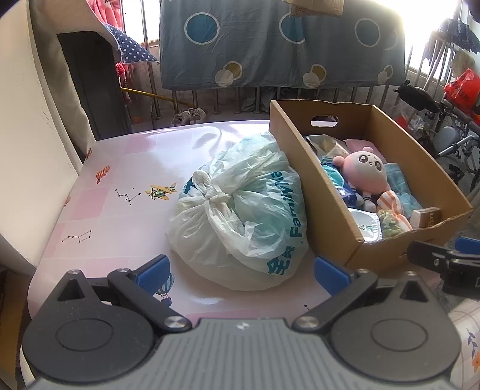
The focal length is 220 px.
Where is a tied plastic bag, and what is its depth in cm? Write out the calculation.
Pixel: (240, 210)
Edge pixels: (184, 261), (300, 186)
Size in pixels = √((300 - 184)² + (261 - 186)²) = 138 px
Actual size ≈ 20.1 cm
Depth = focal length × actual size / size in pixels = 220 × 20.1 / 138 = 32.0 cm
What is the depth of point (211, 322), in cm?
6.0
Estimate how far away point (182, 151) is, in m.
0.522
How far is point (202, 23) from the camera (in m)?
1.001
